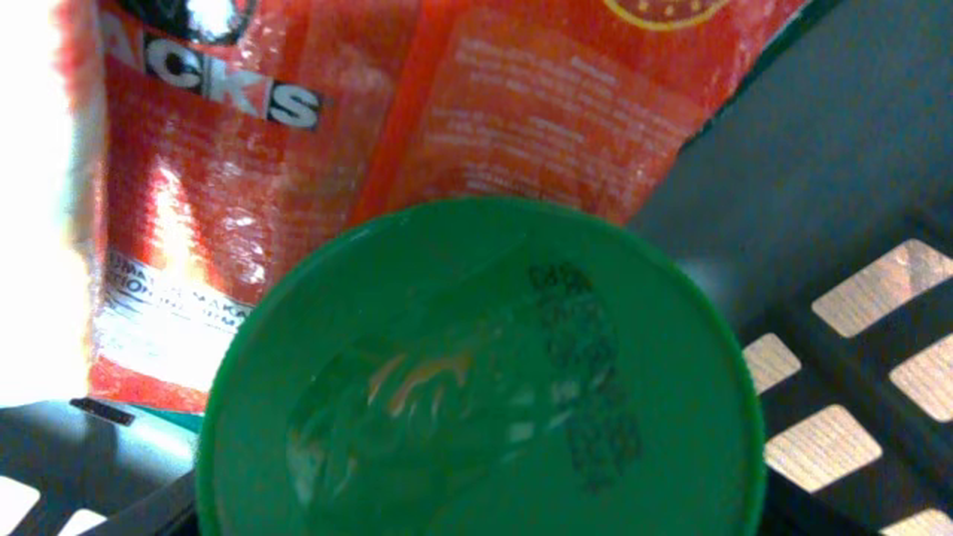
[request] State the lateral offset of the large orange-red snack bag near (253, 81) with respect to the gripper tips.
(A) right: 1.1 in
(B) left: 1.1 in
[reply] B
